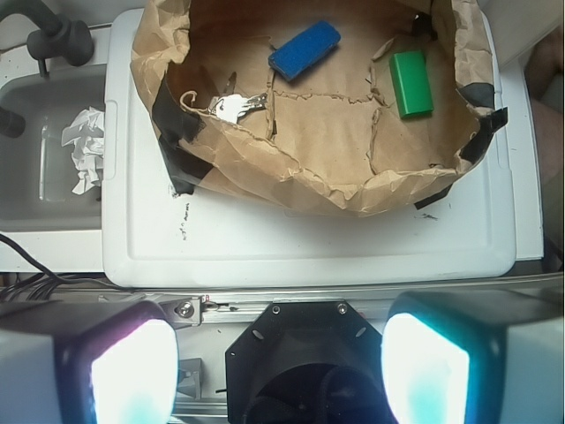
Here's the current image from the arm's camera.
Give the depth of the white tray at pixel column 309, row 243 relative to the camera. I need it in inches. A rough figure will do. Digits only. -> 11
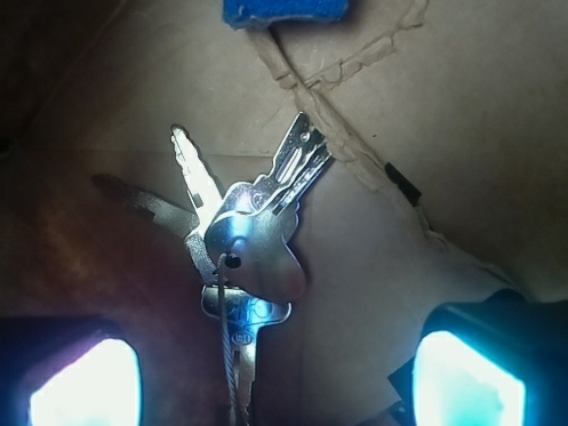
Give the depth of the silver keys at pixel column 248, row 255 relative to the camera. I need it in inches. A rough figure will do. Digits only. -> 5
